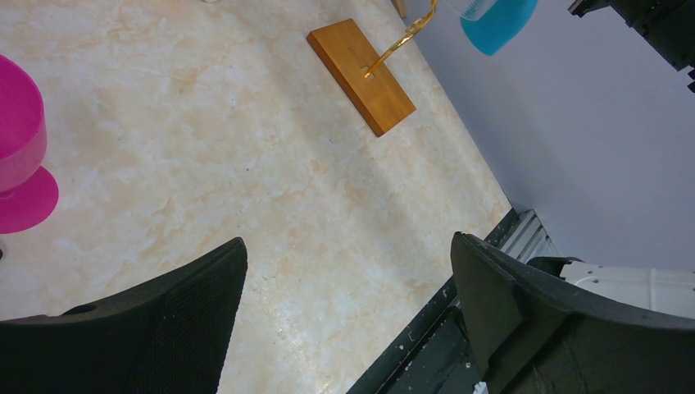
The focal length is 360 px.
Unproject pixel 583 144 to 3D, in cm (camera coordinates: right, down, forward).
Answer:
(48.1, -10.9, 73.1)

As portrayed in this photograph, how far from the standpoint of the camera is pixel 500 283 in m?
0.102

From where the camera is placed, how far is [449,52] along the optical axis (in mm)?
825

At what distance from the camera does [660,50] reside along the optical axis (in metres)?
0.346

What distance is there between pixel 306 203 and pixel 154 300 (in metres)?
0.424

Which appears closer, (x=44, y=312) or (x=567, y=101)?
(x=44, y=312)

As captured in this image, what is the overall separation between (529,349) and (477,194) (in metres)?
0.701

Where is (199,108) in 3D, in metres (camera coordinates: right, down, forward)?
(-0.200, -0.115, 0.458)

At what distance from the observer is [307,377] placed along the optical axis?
1.395ft

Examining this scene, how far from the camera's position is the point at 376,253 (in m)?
0.547

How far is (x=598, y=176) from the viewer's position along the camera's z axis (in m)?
0.736

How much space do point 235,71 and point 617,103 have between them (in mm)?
691

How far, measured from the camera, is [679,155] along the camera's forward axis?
636mm

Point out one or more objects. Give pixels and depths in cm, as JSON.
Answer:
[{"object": "blue cup", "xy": [496, 20], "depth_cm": 52.7}]

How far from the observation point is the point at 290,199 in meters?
0.490

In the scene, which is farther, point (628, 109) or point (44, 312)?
point (628, 109)

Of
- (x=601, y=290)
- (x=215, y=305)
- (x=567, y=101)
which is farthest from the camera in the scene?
(x=567, y=101)

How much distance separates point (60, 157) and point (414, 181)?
1.651ft
